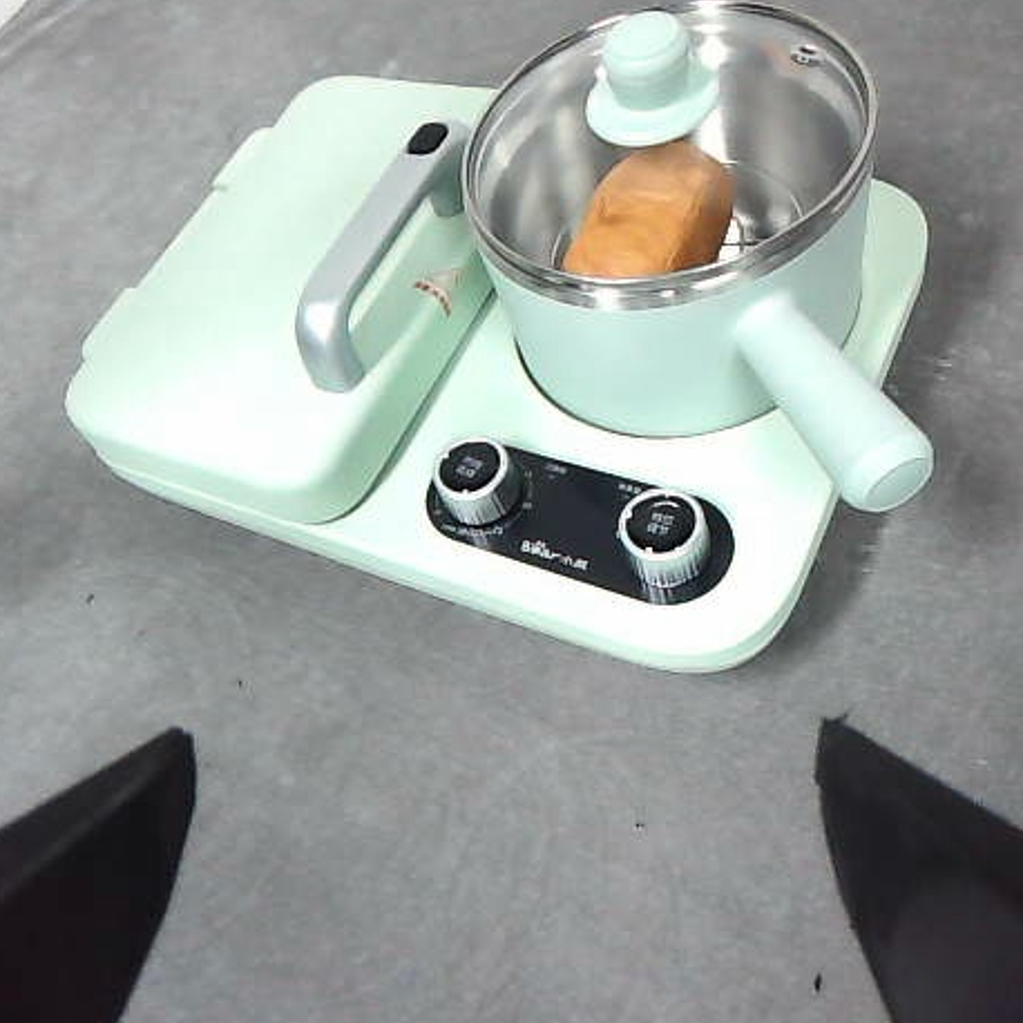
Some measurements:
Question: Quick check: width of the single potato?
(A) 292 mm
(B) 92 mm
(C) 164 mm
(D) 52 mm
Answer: D

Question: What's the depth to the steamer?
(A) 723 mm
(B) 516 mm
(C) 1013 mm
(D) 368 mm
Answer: D

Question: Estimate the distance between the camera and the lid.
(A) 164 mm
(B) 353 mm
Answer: B

